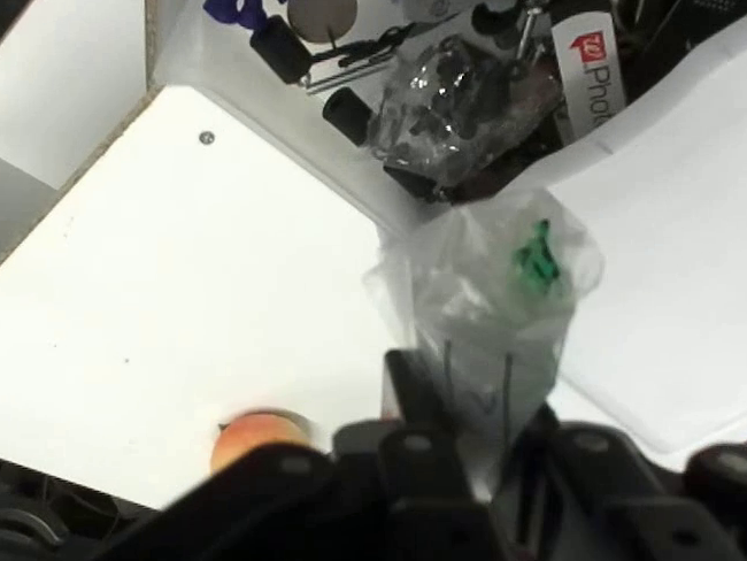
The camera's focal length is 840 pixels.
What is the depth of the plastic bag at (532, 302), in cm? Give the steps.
Physical size ≈ 3.7 cm
Edge pixels: (429, 364), (602, 262)
Size in the image = sqrt((602 - 429)^2 + (364 - 262)^2) = 201 px
Distance from the camera = focal length * physical size / size in the image = 840 * 3.7 / 201 = 15.5 cm
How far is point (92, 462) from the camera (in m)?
0.63
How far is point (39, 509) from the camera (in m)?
1.43
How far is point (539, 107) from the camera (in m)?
0.28
